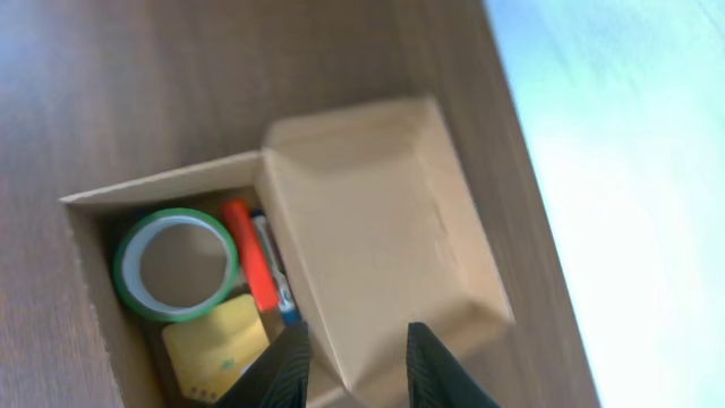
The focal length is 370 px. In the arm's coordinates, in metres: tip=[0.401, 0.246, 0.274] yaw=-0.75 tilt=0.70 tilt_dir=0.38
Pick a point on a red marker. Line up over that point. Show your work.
Red marker: at (235, 213)
Spot straight below the gripper: (265, 294)
Offset right in the image ≈ -0.029 m
Offset up in the image ≈ 0.071 m
Image right, in the arm's axes = (cos(yaw), sin(yaw)) = (cos(-0.75), sin(-0.75)) = (0.732, -0.682)
Image up, in the arm's axes = (-sin(yaw), cos(yaw)) = (0.682, 0.732)
Move = offset right · image right + offset up · image up = -0.029 · (0.732, -0.682) + 0.071 · (0.682, 0.732) = (0.027, 0.072) m
New position = tip + move = (0.401, 0.246) + (0.027, 0.072) = (0.428, 0.318) m
Length of the move = √(0.027² + 0.072²) = 0.077 m
Lined up already (within 0.02 m)? 0.077 ≥ 0.02, so no
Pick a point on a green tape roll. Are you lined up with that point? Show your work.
Green tape roll: at (164, 219)
Spot straight below the gripper: (265, 294)
Offset right in the image ≈ -0.084 m
Offset up in the image ≈ 0.061 m
Image right, in the arm's axes = (cos(yaw), sin(yaw)) = (cos(-0.75), sin(-0.75)) = (0.732, -0.682)
Image up, in the arm's axes = (-sin(yaw), cos(yaw)) = (0.682, 0.732)
Move = offset right · image right + offset up · image up = -0.084 · (0.732, -0.682) + 0.061 · (0.682, 0.732) = (-0.020, 0.102) m
New position = tip + move = (0.401, 0.246) + (-0.020, 0.102) = (0.381, 0.348) m
Length of the move = √((-0.020)² + 0.102²) = 0.104 m
Lined up (within 0.02 m)? 0.104 ≥ 0.02, so no
